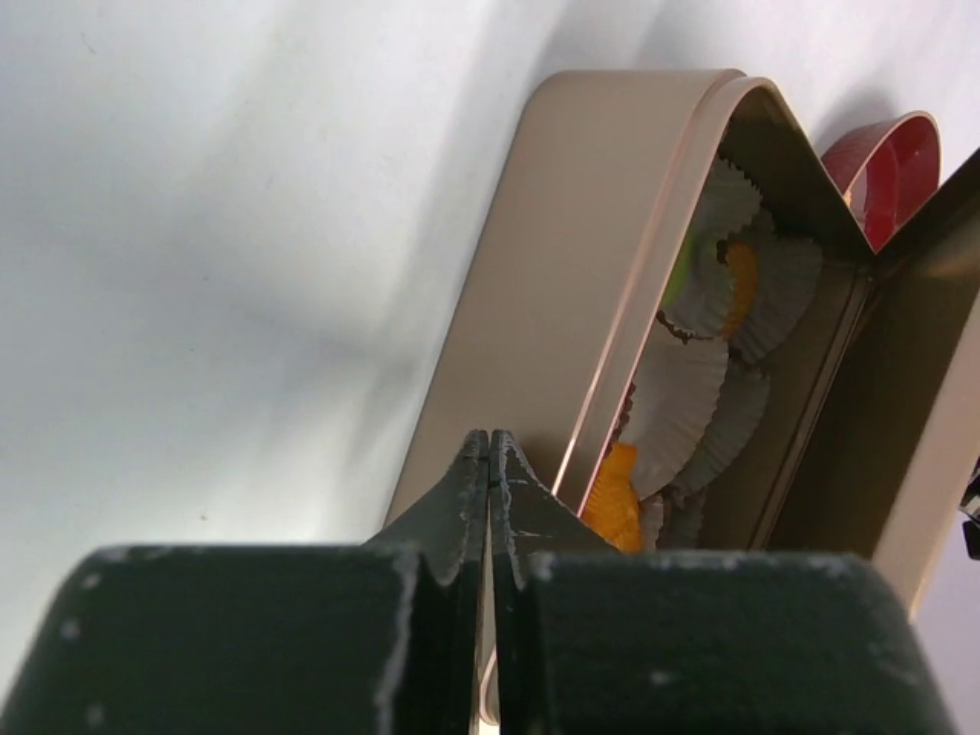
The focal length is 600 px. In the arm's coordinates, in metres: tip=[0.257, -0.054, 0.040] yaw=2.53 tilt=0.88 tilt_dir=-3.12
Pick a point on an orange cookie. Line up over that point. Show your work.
Orange cookie: pixel (616, 498)
Where the gripper would land: (410, 402)
Offset right in the image ≈ 0.077 m
Offset up in the image ≈ -0.062 m
Image right, in the arm's axes = (cos(yaw), sin(yaw)) = (cos(2.53), sin(2.53)) = (-0.819, 0.574)
Image up, in the arm's axes = (-sin(yaw), cos(yaw)) = (-0.574, -0.819)
Move = offset right × image right + offset up × image up = 0.077 × (-0.819, 0.574) + (-0.062) × (-0.574, -0.819) = (-0.027, 0.095) m
Target = tip + move = (0.257, -0.054) + (-0.027, 0.095) = (0.230, 0.041) m
Distance to move = √((-0.027)² + 0.095²) = 0.099 m
Already lined up (within 0.02 m)? 0.099 ≥ 0.02, so no
